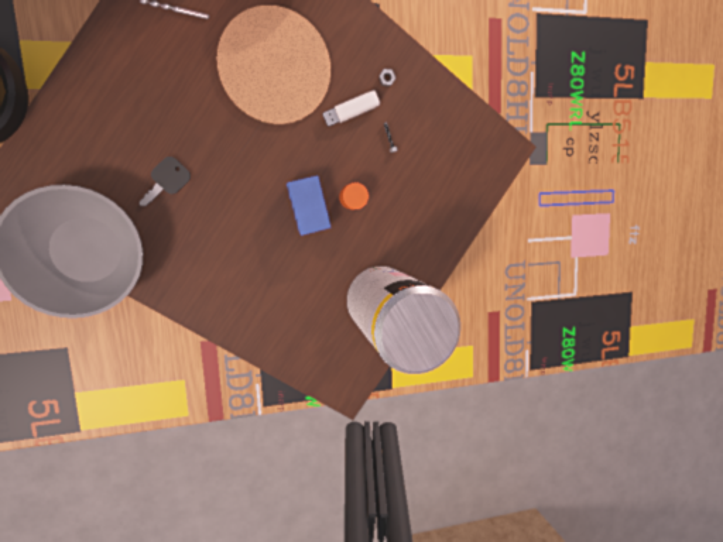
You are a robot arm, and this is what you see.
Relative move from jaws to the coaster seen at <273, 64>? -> left: 7.1 centimeters, up: 11.5 centimeters and forward: 30.7 centimeters
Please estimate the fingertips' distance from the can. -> roughly 16.5 centimeters
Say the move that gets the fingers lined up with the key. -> left: 16.3 centimeters and up: 2.5 centimeters
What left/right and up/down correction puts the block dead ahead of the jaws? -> left: 4.2 centimeters and up: 0.1 centimeters
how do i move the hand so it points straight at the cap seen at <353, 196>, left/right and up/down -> left: 0.2 centimeters and up: 0.6 centimeters
